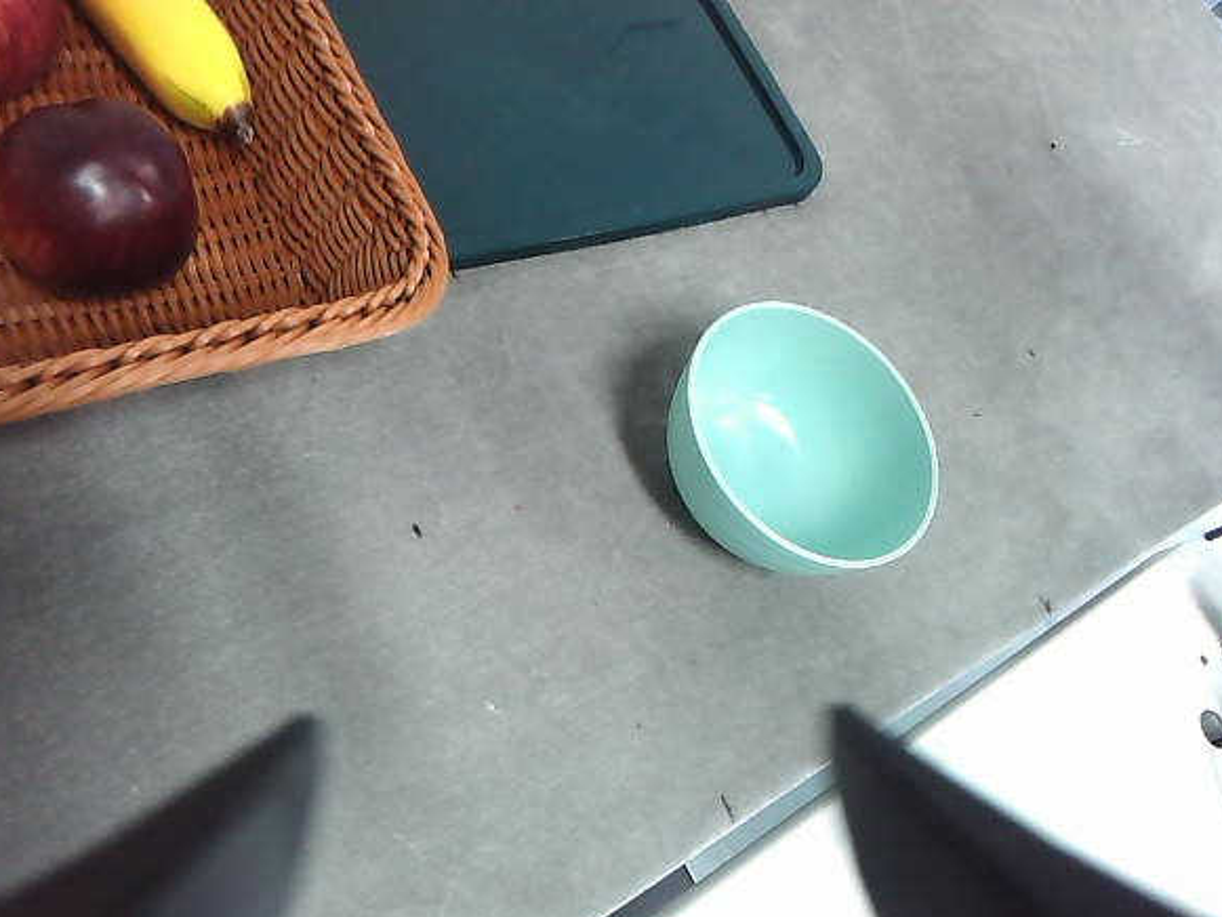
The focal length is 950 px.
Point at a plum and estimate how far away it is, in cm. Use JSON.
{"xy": [95, 192], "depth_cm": 28.7}
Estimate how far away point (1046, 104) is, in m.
0.674
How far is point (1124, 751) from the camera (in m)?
0.456
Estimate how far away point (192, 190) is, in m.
0.310
